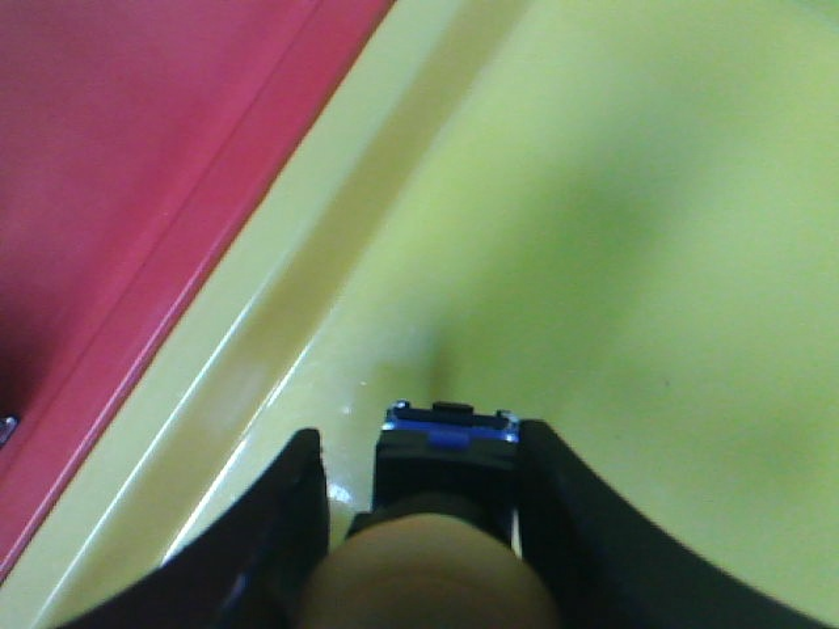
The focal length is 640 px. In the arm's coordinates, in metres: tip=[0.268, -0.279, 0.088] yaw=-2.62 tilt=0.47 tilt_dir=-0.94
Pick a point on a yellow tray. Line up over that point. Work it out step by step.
Yellow tray: at (555, 210)
Going straight down, the gripper lands at: (432, 476)
Error right in the image ≈ 0.034 m
Error up in the image ≈ 0.065 m
Image right, in the arm's axes = (cos(yaw), sin(yaw)) = (cos(-2.62), sin(-2.62)) = (-0.867, -0.498)
Image up, in the arm's axes = (-sin(yaw), cos(yaw)) = (0.498, -0.867)
Move = error right × image right + error up × image up = 0.034 × (-0.867, -0.498) + 0.065 × (0.498, -0.867) = (0.003, -0.073) m
New position = tip + move = (0.268, -0.279) + (0.003, -0.073) = (0.271, -0.352) m
Length of the move = √(0.003² + (-0.073)²) = 0.073 m
Already lined up (within 0.02 m)? 0.073 ≥ 0.02, so no
